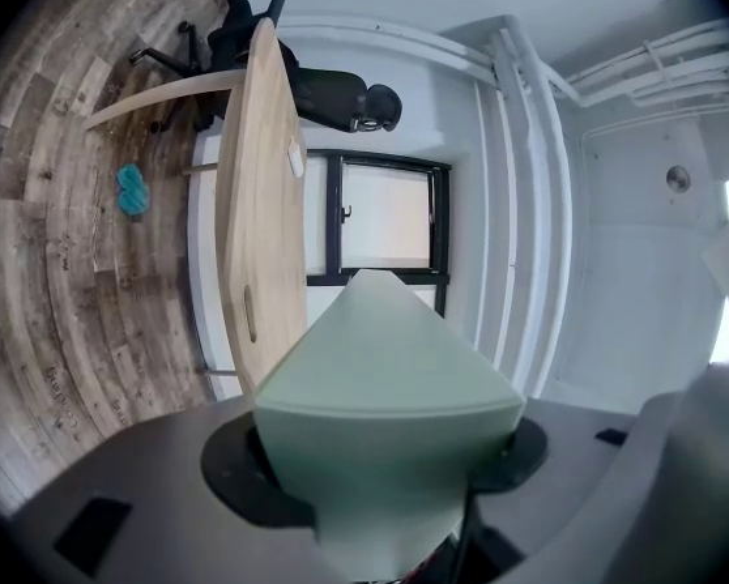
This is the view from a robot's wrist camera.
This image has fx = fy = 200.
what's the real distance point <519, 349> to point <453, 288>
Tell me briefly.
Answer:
roughly 23.7 in
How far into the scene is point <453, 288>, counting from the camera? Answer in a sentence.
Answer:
Point <453, 288> sits about 53.2 in away.
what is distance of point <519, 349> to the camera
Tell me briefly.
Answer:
38.3 in or so.
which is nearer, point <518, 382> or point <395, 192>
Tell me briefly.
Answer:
Point <518, 382>, it seems.
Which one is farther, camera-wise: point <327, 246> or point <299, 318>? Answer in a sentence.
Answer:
Point <327, 246> is further away.
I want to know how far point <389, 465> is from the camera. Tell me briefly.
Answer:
Approximately 2.7 in.
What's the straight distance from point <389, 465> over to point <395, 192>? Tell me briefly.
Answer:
~58.0 in
